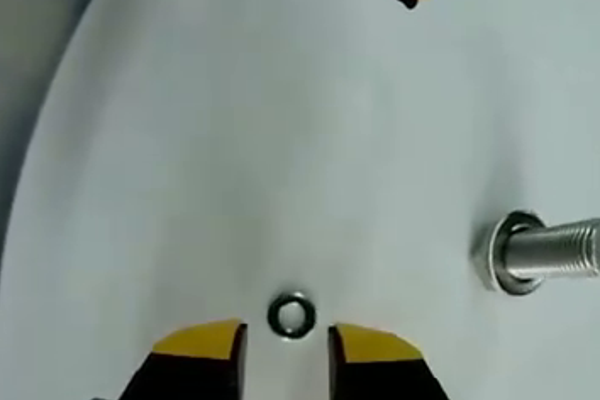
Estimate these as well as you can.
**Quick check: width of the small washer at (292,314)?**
2 cm

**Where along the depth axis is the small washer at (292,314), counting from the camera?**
13 cm

